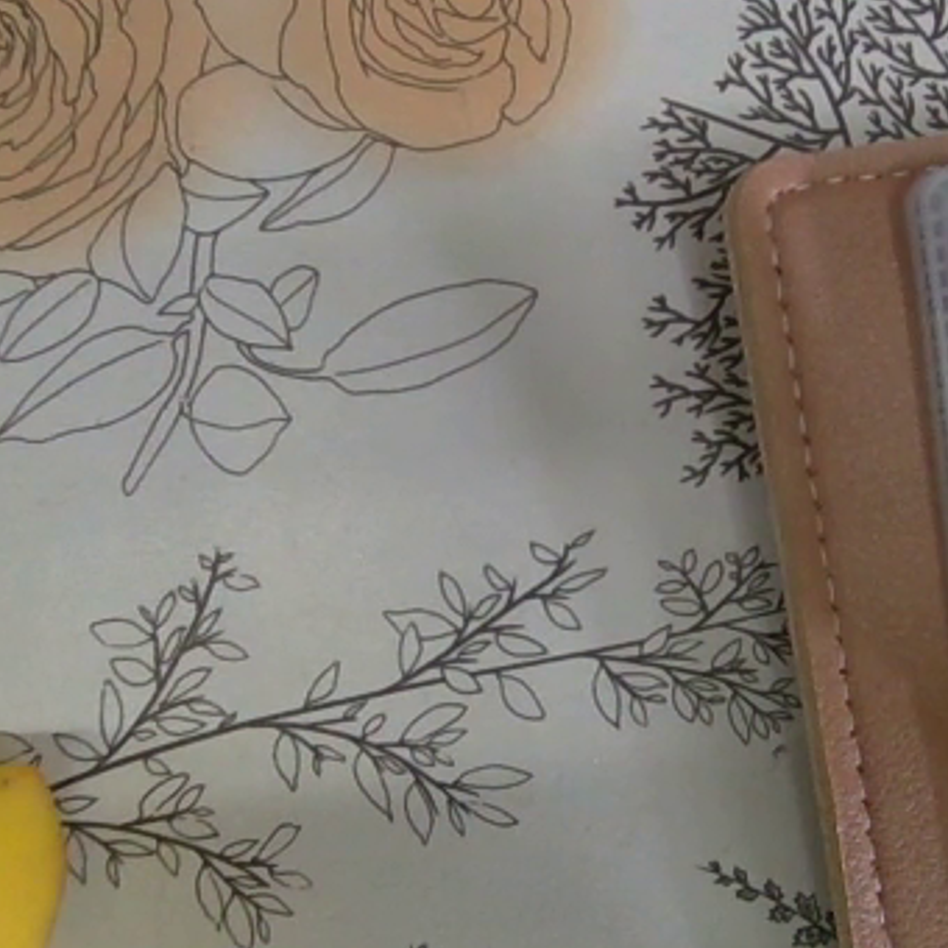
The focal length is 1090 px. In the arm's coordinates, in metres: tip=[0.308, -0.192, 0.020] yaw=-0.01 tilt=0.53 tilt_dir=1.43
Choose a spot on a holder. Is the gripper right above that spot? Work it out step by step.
Holder: pixel (849, 578)
Spot straight below the gripper: (594, 791)
Error right in the picture ≈ 0.022 m
Error up in the picture ≈ 0.019 m
Picture right, in the arm's axes = (cos(yaw), sin(yaw)) = (cos(-0.01), sin(-0.01)) = (1.000, -0.010)
Picture up, in the arm's axes = (-sin(yaw), cos(yaw)) = (0.010, 1.000)
Move = error right · picture right + error up · picture up = 0.022 · (1.000, -0.010) + 0.019 · (0.010, 1.000) = (0.022, 0.019) m
New position = tip + move = (0.308, -0.192) + (0.022, 0.019) = (0.330, -0.173) m
Length of the move = √(0.022² + 0.019²) = 0.029 m
Lined up (within 0.02 m)? 0.029 ≥ 0.02, so no
